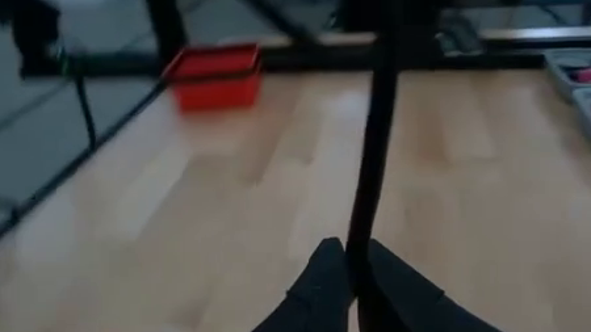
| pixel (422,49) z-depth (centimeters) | 57 |
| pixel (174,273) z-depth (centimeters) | 30 |
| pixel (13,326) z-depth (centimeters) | 28 |
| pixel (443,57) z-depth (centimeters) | 57 |
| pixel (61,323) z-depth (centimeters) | 27 |
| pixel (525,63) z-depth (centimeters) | 55 |
